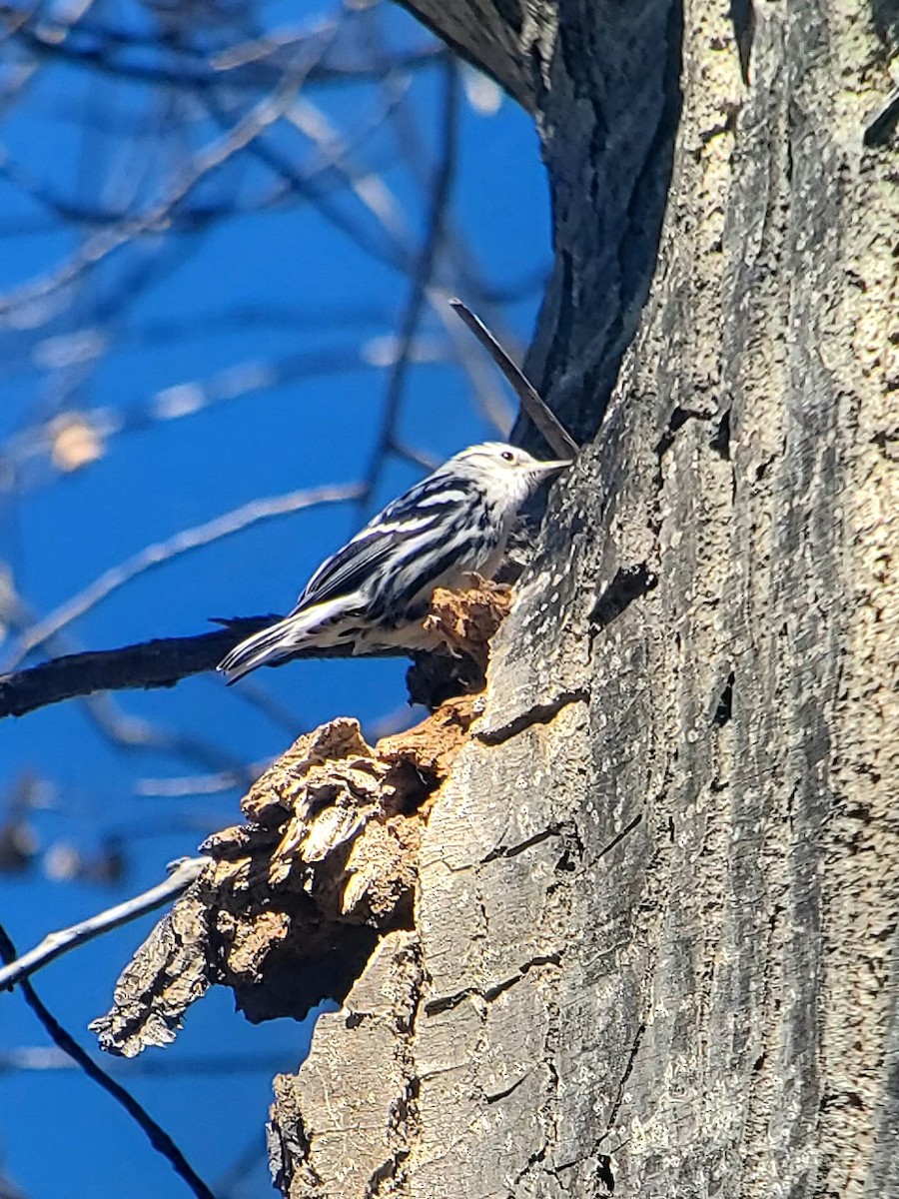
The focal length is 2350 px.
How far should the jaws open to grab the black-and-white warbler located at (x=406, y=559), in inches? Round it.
2 inches
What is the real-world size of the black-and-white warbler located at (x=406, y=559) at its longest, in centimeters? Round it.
Roughly 13 centimeters at its longest.
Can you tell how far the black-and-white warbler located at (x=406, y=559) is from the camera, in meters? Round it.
It's 0.79 meters away.
